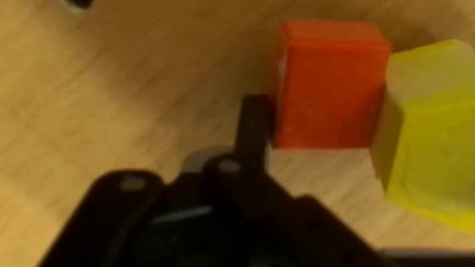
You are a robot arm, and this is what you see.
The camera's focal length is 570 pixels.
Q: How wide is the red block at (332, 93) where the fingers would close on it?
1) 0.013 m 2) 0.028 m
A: 2)
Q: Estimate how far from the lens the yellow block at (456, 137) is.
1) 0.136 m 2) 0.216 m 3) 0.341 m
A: 1)
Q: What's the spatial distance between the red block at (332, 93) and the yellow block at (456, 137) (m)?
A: 0.033 m.
